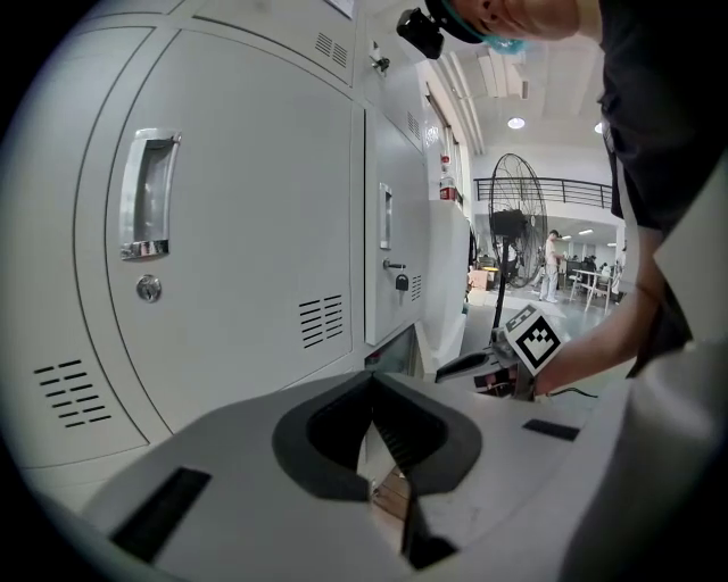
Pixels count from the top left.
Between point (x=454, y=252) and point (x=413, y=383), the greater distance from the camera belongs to point (x=454, y=252).
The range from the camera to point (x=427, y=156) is 43.8 cm.
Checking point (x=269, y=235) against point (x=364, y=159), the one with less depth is point (x=269, y=235).
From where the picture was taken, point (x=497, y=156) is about 349.8 cm away.
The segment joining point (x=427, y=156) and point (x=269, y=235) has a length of 54.1 cm.
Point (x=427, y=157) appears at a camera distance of 43.5 cm.
